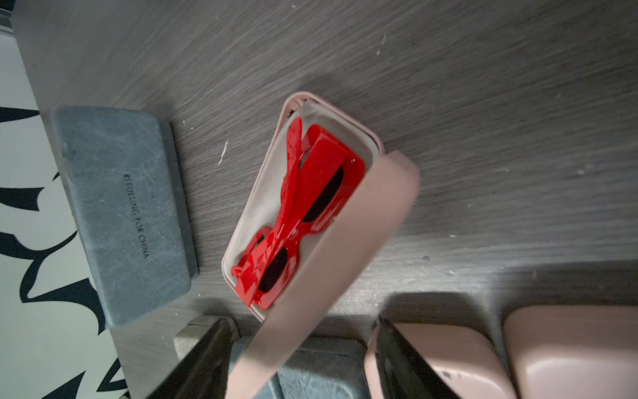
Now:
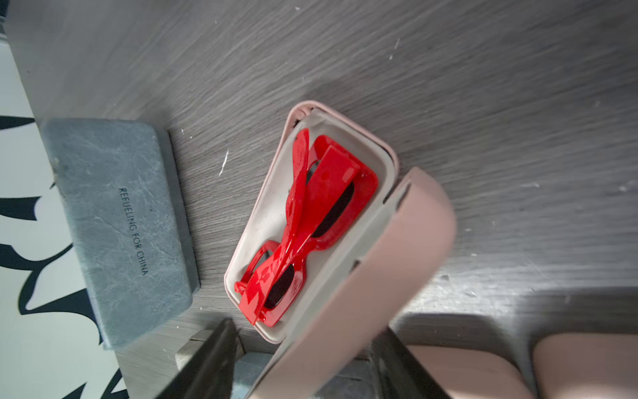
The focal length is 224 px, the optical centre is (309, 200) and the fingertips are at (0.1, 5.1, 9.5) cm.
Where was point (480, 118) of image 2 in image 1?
[457, 109]
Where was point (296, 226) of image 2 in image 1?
[288, 210]
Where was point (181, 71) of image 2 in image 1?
[183, 65]
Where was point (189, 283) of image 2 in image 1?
[188, 268]
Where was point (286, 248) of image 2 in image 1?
[279, 232]
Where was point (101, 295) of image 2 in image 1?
[105, 274]
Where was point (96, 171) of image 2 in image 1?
[102, 157]
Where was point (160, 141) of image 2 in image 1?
[162, 131]
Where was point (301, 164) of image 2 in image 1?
[295, 151]
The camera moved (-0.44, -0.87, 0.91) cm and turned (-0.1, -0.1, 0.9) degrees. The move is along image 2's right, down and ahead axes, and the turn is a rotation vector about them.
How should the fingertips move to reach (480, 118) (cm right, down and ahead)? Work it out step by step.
Match in image 1: (457, 109)
Lens distortion: small
With the camera's turn undone = (457, 109) rotated by (0.1, 0.1, -0.9) degrees = (456, 106)
Disparity in x = 456 − 480 = -24 px
Pixels from centre = 456 − 309 = 147 px
Depth = (focal length × move right − pixels from centre × move ahead) / disparity = (224 × (-0.44) − 147 × 0.91) / (-24) = (-98.56 − 133.77) / (-24) = -232.33 / (-24) = 9.7 cm
Right of the camera ≈ 7.5 cm
Down from the camera ≈ -3.3 cm
From the fingertips = (right, down, depth) − fingertips = (7.5, -3.3, 9.7) − (0.1, 5.1, 9.5) = (7.4, -8.4, 0.2) cm
Is that point where the fingertips would close? no
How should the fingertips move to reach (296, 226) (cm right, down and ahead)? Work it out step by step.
Match in image 1: (288, 210)
Lens distortion: small, but non-square pixels can throw off triangulation
Estimated depth ≈ 11.6 cm
Right of the camera = (x − centre x) × depth / focal length = (296 − 309) × 11.6 / 224 = -0.7 cm
Down from the camera = (y − centre y) × depth / focal length = (226 − 200) × 11.6 / 224 = 1.3 cm
From the fingertips = (right, down, depth) − fingertips = (-0.7, 1.3, 11.6) − (0.1, 5.1, 9.5) = (-0.8, -3.8, 2.1) cm
Is that point where the fingertips would close? no
